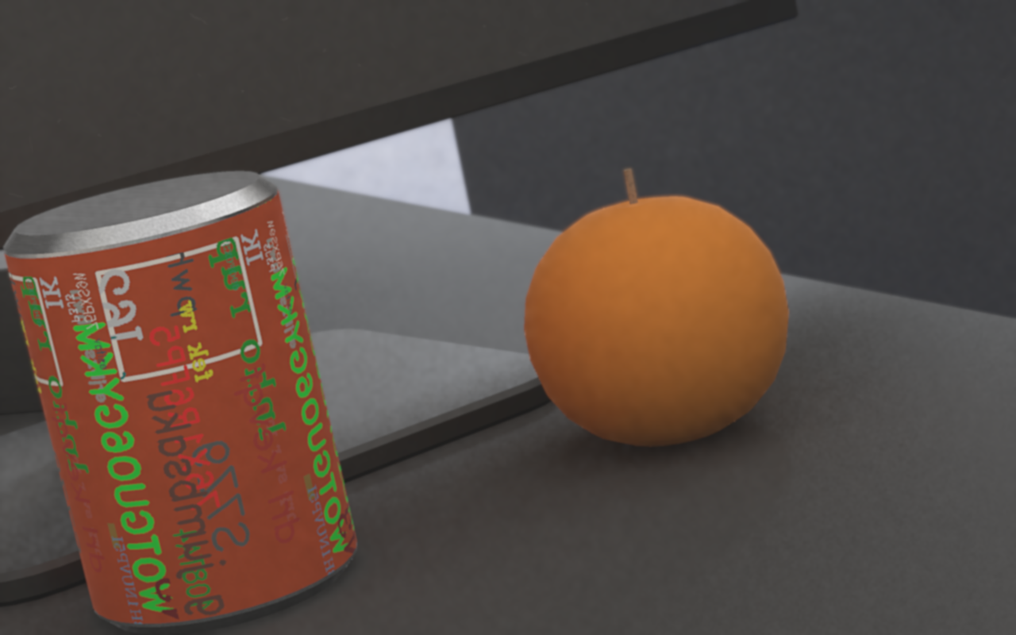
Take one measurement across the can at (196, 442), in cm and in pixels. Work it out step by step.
Physical size: about 12.4 cm
Edge pixels: (132, 186), (241, 622)
Size in pixels = sqrt((241 - 132)^2 + (622 - 186)^2) = 449 px
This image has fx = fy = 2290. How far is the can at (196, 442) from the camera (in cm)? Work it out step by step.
Depth = focal length * physical size / size in pixels = 2290 * 12.4 / 449 = 63.2 cm
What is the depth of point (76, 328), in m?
0.58
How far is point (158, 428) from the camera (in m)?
0.58
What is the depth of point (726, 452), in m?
0.67
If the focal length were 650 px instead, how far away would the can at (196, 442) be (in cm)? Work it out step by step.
Depth = focal length * physical size / size in pixels = 650 * 12.4 / 449 = 18.0 cm
